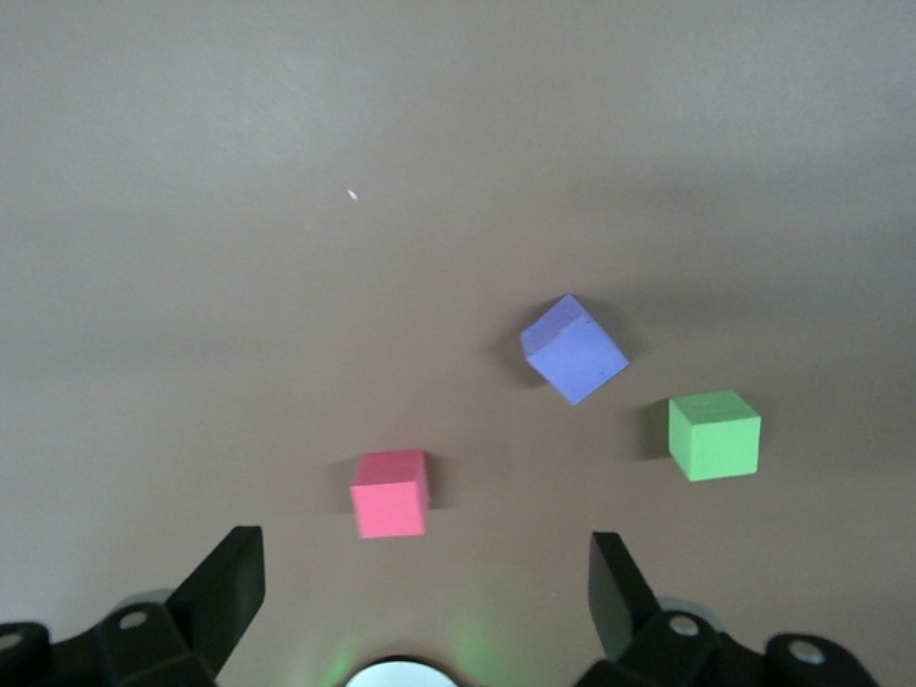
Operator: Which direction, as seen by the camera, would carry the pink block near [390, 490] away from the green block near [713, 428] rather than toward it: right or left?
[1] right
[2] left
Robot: 2
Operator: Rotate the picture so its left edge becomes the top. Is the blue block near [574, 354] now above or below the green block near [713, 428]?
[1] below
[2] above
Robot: 2
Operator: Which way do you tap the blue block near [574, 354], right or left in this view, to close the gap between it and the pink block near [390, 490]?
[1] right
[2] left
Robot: 2
